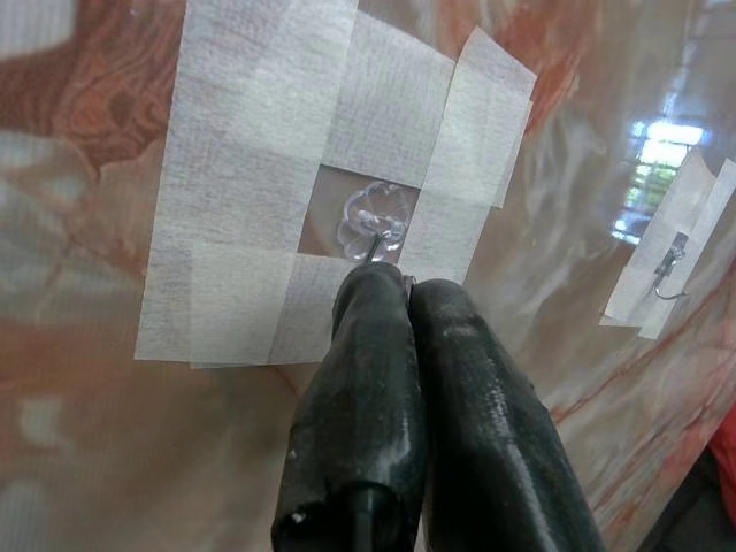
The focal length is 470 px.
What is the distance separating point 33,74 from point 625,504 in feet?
1.589

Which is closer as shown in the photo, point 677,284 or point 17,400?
point 17,400

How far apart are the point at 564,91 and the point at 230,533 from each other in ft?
0.581

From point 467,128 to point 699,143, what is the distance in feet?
0.478

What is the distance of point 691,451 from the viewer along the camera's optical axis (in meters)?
0.458

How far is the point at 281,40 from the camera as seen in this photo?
0.095 meters

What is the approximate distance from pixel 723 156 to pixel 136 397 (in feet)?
0.886

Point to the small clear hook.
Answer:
[370, 224]

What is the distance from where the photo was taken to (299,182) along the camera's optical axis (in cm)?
11.0

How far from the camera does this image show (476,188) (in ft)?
0.470

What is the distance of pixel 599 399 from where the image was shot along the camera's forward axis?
0.265m

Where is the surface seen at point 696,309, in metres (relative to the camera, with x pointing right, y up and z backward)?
(0.208, -0.026, -0.291)

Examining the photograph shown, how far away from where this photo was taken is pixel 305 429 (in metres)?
0.060

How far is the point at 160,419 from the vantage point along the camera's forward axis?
4.61 inches

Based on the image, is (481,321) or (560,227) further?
(560,227)

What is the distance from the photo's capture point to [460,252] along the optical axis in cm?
15.2

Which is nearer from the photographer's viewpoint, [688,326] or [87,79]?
[87,79]

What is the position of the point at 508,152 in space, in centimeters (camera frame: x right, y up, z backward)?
(4.5, 3.6, -14.5)
